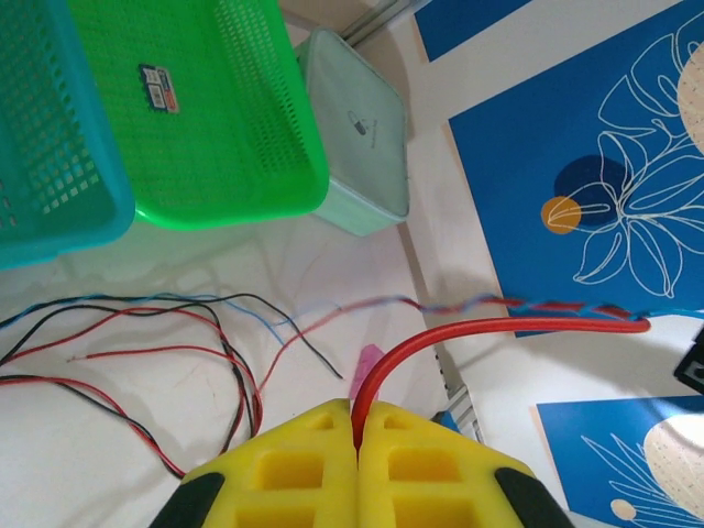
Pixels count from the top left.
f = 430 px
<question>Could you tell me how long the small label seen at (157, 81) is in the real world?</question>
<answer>5.3 cm.</answer>
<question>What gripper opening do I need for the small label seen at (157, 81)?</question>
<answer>3.3 cm.</answer>
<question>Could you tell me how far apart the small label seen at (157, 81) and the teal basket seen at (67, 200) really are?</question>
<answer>21.1 cm.</answer>
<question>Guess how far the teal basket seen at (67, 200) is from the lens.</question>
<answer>34.1 cm.</answer>
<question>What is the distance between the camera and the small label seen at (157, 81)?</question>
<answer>48.4 cm.</answer>
